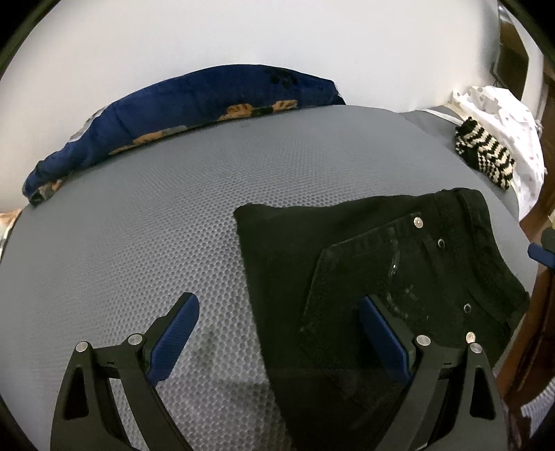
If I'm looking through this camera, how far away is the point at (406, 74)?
46.7 cm
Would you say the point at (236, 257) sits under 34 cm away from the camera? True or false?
True
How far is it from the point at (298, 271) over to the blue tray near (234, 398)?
No blue tray in view
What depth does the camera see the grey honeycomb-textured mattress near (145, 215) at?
22.2 cm
